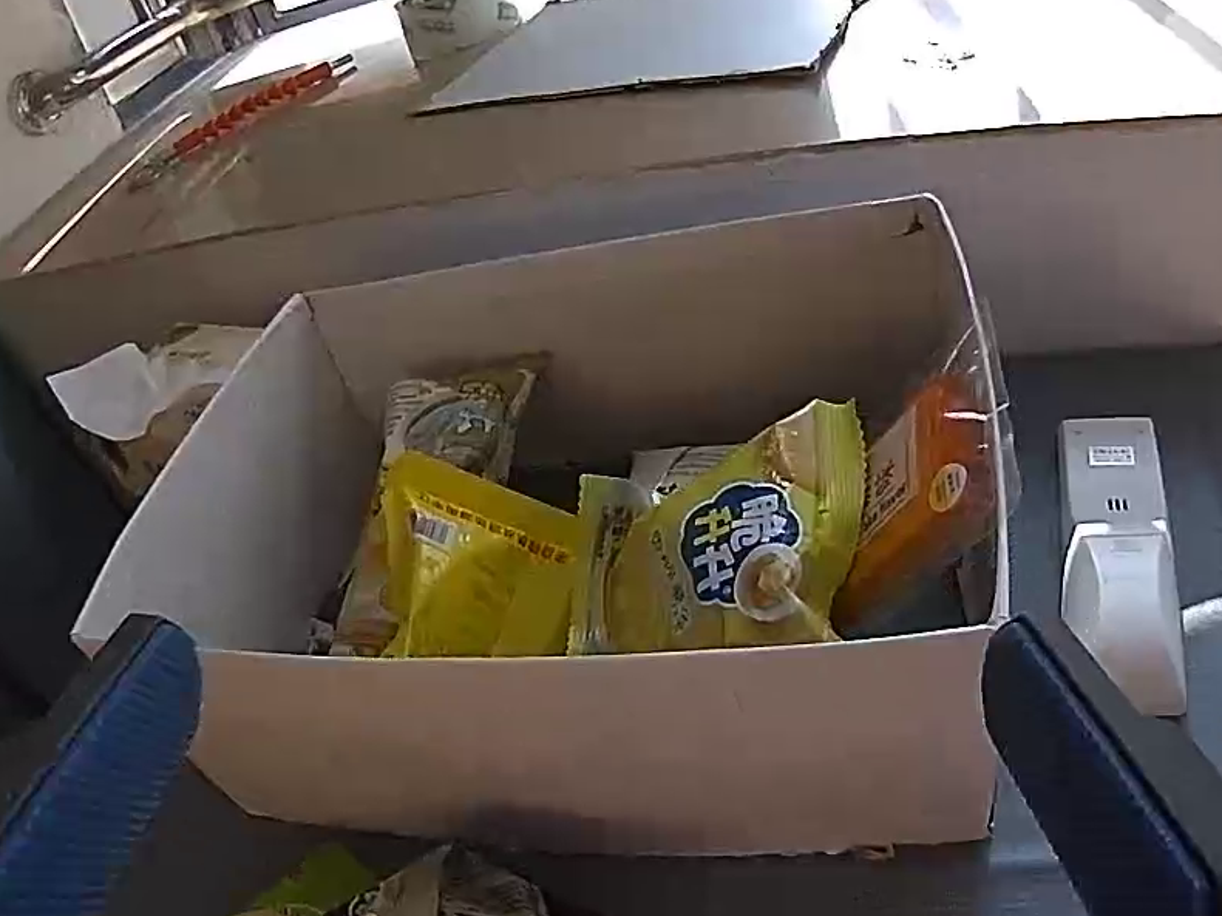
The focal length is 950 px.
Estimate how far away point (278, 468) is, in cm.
40.5
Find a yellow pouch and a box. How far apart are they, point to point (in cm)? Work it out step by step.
Yellow pouch: pixel (475, 555), depth ≈ 32.4 cm
Box: pixel (706, 332), depth ≈ 39.6 cm
Offset across the image ≈ 11.9 cm
Depth offset = 39.6 − 32.4 = 7.2 cm
Straight-line distance = √(offset across the image² + depth offset²) = √(11.9² + 7.2²) = 13.9 cm
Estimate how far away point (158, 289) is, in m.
0.582
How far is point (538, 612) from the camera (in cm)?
32.6
